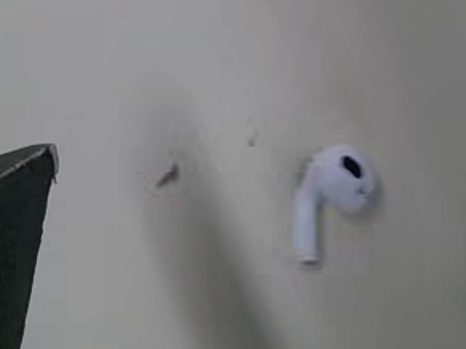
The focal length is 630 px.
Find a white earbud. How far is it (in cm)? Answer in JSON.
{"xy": [339, 179], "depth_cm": 15.3}
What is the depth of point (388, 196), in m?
0.152
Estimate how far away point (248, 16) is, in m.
0.157
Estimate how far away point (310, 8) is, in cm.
15.6
